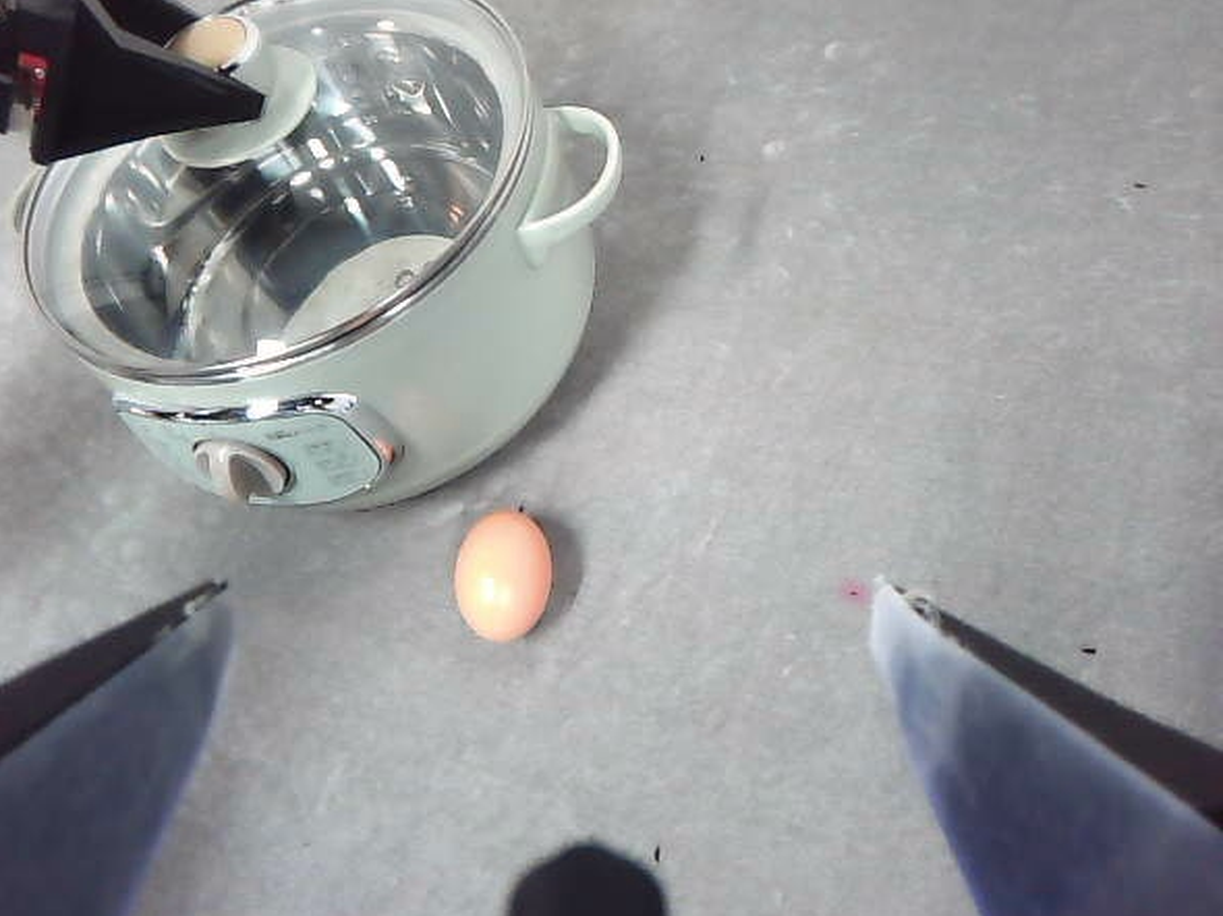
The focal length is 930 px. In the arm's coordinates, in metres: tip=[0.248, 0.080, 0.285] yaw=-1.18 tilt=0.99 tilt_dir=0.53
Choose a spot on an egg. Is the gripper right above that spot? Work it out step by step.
Egg: at (502, 573)
Where the gripper would land: (715, 894)
Offset right in the picture ~ -0.077 m
Offset up in the picture ~ 0.119 m
Picture right, in the arm's axes = (cos(yaw), sin(yaw)) = (cos(-1.18), sin(-1.18)) = (0.381, -0.925)
Picture up, in the arm's axes = (-sin(yaw), cos(yaw)) = (0.925, 0.381)
Move = offset right * picture right + offset up * picture up = -0.077 * (0.381, -0.925) + 0.119 * (0.925, 0.381) = (0.081, 0.117) m
Goal = tip + move = (0.248, 0.080) + (0.081, 0.117) = (0.329, 0.197) m
Length of the move = sqrt(0.081**2 + 0.117**2) = 0.142 m
Lined up (within 0.02 m)? 0.142 >= 0.02, so no
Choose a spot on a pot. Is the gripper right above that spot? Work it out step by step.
Pot: at (500, 347)
Where the gripper would land: (715, 894)
Offset right in the picture ~ -0.069 m
Offset up in the picture ~ 0.202 m
Picture right, in the arm's axes = (cos(yaw), sin(yaw)) = (cos(-1.18), sin(-1.18)) = (0.381, -0.925)
Picture up, in the arm's axes = (-sin(yaw), cos(yaw)) = (0.925, 0.381)
Move = offset right * picture right + offset up * picture up = -0.069 * (0.381, -0.925) + 0.202 * (0.925, 0.381) = (0.161, 0.141) m
Goal = tip + move = (0.248, 0.080) + (0.161, 0.141) = (0.409, 0.221) m
Length of the move = sqrt(0.161**2 + 0.141**2) = 0.214 m
Lined up (within 0.02 m)? 0.214 >= 0.02, so no
